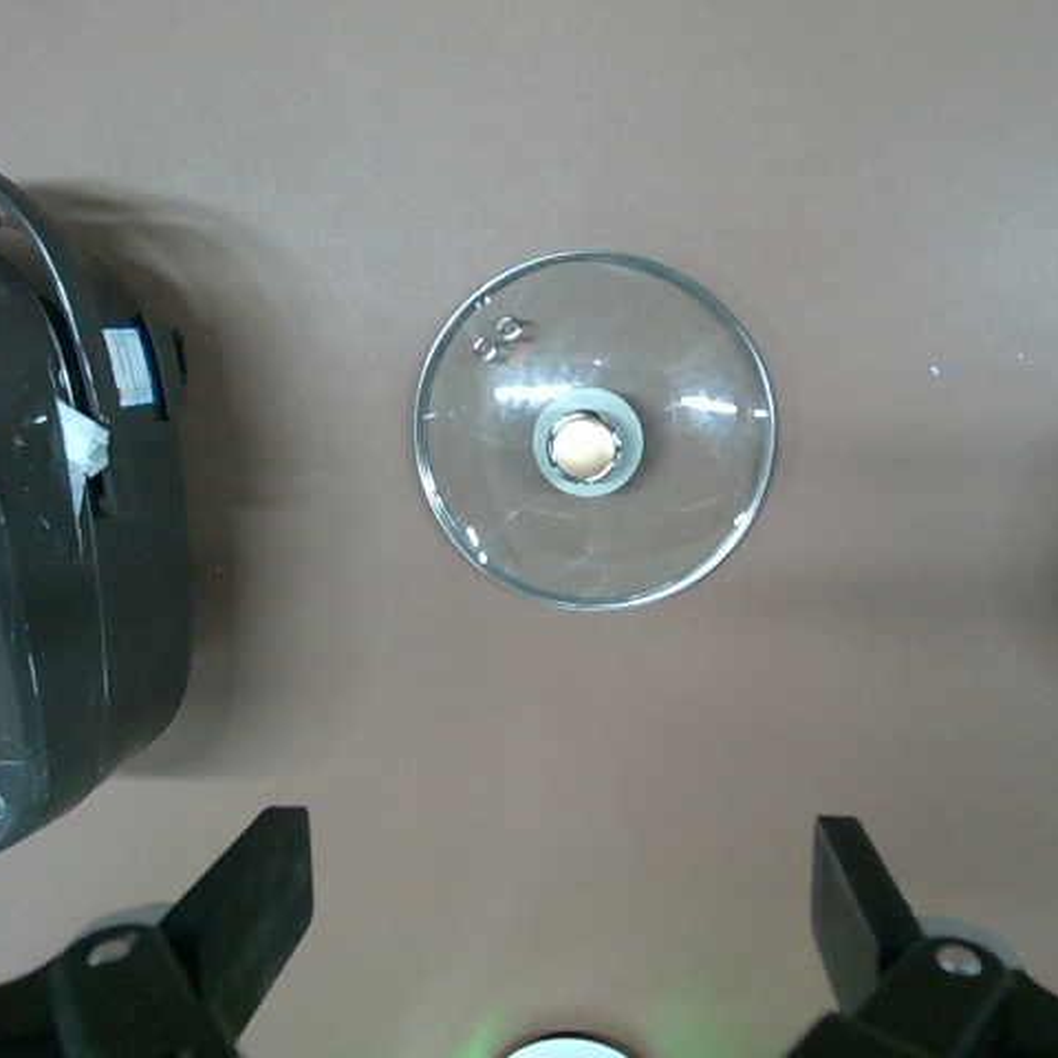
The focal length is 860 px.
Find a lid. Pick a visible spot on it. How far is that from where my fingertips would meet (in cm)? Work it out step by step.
Where the fingertips would meet: at (563, 861), depth ≈ 16.4 cm
Lid: at (598, 419), depth ≈ 52.3 cm
Forward = object depth - fingertip depth = 52.3 - 16.4 = 35.9 cm
Right of the fingertips ≈ -0.1 cm
Down from the fingertips ≈ -13.5 cm
Distance = √(forward² + right² + down²) = √(35.9² + (-0.1)² + (-13.5)²) = 38.4 cm
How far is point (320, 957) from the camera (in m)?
0.680
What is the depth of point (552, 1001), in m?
0.681
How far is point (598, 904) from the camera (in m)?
0.660
